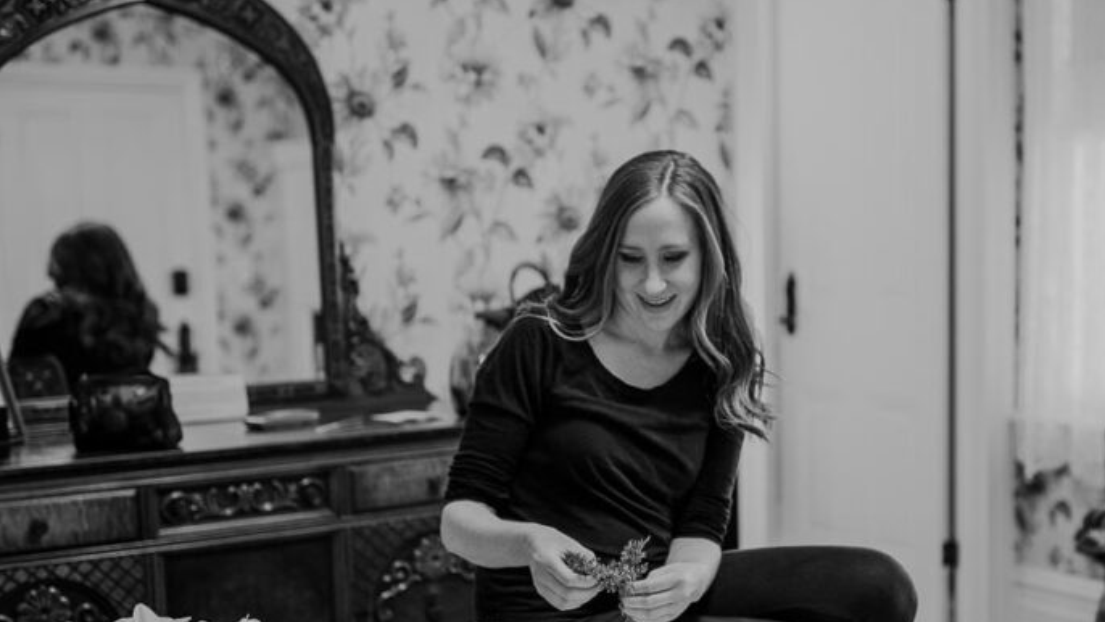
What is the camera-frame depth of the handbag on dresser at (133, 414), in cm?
334.2
